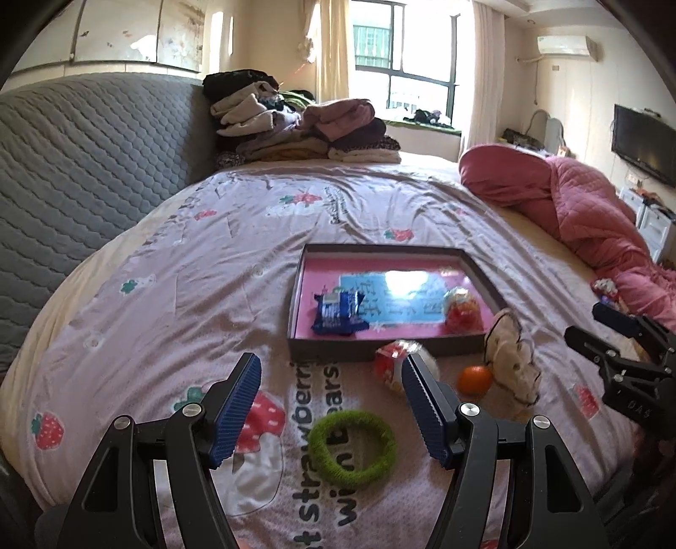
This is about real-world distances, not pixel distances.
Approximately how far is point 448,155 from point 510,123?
1057 mm

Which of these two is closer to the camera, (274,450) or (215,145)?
(274,450)

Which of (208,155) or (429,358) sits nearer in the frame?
(429,358)

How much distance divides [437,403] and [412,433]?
175 millimetres

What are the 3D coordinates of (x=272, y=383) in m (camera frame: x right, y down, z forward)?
(-0.065, 0.099, 0.259)

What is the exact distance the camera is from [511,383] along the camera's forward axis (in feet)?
0.66

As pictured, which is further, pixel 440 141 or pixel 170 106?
pixel 440 141

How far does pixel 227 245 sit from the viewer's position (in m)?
0.49

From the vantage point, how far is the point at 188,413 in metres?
0.07

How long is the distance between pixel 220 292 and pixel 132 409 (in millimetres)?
217

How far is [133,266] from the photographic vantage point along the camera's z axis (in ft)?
1.33

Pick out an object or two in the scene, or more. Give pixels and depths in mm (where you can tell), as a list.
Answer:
- clear-wrapped red sweet (462, 311)
- green fuzzy ring (353, 447)
- shallow tray (464, 274): 428 mm
- blue snack packet (338, 312): 312 mm
- wrapped red-and-white snack (391, 362): 230 mm
- small orange (475, 379): 234 mm

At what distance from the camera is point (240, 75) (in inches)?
39.54

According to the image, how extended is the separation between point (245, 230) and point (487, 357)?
1.673ft

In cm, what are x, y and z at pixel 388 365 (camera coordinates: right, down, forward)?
(5.1, 7.1, 23.1)

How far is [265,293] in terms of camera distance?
37.7cm

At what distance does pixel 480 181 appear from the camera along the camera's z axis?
81.8 centimetres

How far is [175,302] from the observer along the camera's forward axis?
1.131 ft
